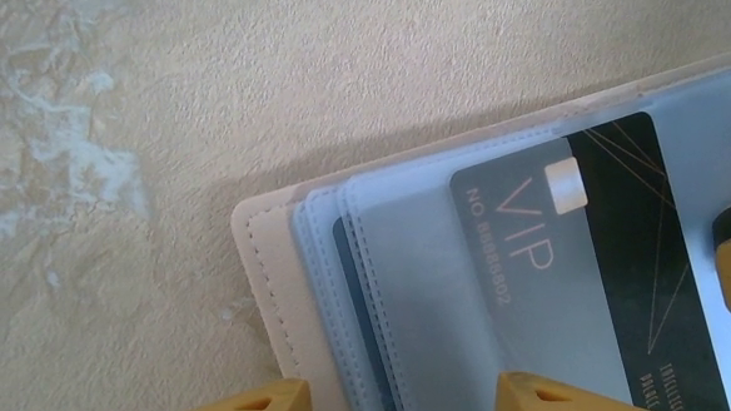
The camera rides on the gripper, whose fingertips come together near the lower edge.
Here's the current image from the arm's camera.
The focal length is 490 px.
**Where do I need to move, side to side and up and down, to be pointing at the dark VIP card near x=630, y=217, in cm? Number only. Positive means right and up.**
[5.3, 2.3]

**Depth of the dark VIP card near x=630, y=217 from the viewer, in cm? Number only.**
11.2

